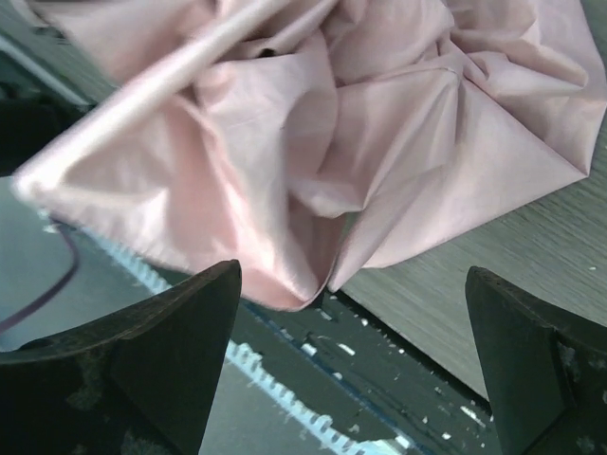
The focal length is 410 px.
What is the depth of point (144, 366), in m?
0.087
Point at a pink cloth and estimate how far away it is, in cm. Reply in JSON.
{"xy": [413, 120], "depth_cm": 16.9}
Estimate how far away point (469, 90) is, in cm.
17.4
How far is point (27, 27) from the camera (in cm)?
35.5
